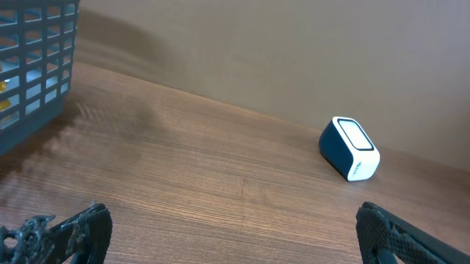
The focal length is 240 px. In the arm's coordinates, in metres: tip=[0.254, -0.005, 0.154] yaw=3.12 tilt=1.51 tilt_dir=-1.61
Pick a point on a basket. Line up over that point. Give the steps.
Basket: at (38, 21)
Going straight down, the gripper lands: below the picture
Error right in the picture ~ -0.221 m
Error up in the picture ~ 0.215 m
Picture right, in the arm's axes = (cos(yaw), sin(yaw)) = (cos(3.12), sin(3.12)) = (-1.000, 0.022)
Picture up, in the arm's axes = (-sin(yaw), cos(yaw)) = (-0.022, -1.000)
Move = error right * picture right + error up * picture up = -0.221 * (-1.000, 0.022) + 0.215 * (-0.022, -1.000) = (0.216, -0.220) m
New position = tip + move = (0.254, -0.005) + (0.216, -0.220) = (0.470, -0.225) m
Length of the move = sqrt(0.216**2 + (-0.220)**2) = 0.308 m
Lined up before moving (within 0.02 m)? 0.308 >= 0.02, so no
